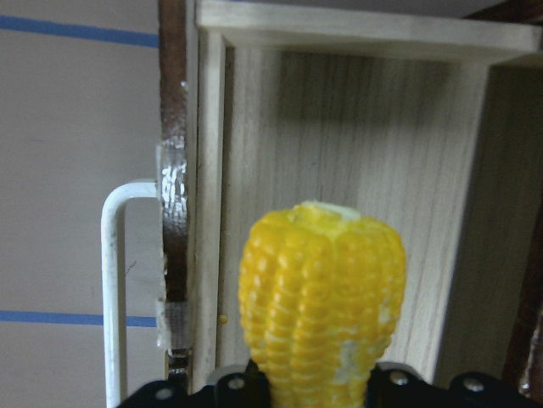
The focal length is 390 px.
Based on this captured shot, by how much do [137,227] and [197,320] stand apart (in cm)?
18.8

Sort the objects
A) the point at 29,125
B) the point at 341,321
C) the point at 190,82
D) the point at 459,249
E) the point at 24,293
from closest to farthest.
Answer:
1. the point at 341,321
2. the point at 190,82
3. the point at 459,249
4. the point at 29,125
5. the point at 24,293

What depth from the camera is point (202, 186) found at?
0.16 meters

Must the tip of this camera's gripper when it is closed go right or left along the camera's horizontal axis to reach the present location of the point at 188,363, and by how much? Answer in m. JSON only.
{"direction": "left", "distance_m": 0.043}

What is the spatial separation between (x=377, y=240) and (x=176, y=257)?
77mm

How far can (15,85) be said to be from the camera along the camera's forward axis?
0.30 meters

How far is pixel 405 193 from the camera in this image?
0.679 feet

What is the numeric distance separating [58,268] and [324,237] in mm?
305

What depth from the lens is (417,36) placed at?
0.492 ft

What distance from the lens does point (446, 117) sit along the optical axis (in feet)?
0.65

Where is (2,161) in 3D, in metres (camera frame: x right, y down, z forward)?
(-0.216, -0.035, 0.313)

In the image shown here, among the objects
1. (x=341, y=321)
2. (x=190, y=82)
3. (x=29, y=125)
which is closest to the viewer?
(x=341, y=321)

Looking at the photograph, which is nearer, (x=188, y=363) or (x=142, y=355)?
(x=188, y=363)

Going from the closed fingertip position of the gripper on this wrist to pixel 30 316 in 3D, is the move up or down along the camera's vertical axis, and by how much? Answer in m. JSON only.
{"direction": "down", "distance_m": 0.039}

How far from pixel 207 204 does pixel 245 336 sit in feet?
0.21

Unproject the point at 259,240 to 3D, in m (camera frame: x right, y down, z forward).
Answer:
(-0.004, 0.010, 0.114)

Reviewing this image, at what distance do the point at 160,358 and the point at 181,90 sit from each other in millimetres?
303

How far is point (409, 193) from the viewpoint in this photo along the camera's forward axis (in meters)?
0.21

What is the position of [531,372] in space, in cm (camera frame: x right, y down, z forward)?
(10.2, 6.6, 15.5)

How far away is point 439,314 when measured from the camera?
21.5cm

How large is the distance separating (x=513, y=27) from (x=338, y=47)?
6.7cm

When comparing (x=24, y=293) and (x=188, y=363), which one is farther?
(x=24, y=293)

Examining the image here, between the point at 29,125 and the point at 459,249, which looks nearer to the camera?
the point at 459,249

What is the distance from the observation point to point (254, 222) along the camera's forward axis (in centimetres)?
19.4

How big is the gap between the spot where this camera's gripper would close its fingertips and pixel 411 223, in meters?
0.09

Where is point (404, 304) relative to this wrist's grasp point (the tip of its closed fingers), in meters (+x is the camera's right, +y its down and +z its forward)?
(0.061, -0.002, 0.061)

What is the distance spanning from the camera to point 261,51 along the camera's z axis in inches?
6.95
